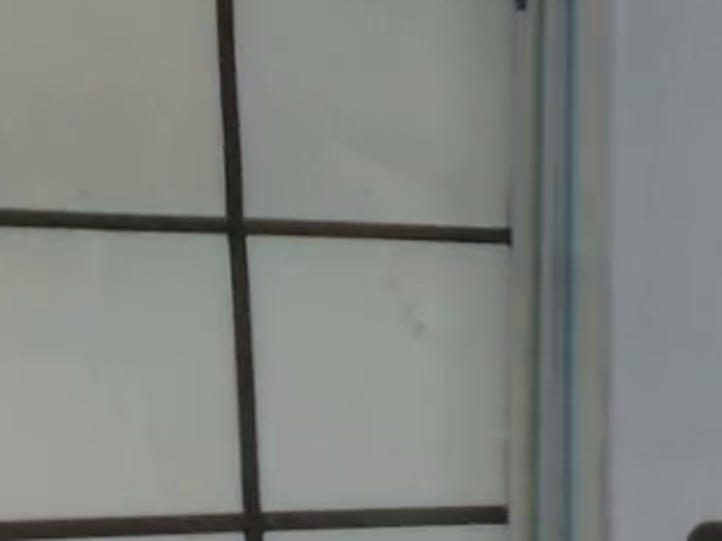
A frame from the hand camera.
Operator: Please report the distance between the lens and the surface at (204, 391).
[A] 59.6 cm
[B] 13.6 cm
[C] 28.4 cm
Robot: C
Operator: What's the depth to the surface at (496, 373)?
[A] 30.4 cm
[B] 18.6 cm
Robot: A
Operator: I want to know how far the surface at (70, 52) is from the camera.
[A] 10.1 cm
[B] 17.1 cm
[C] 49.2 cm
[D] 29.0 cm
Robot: D
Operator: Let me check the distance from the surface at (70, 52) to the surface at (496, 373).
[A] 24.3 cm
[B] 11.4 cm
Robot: B
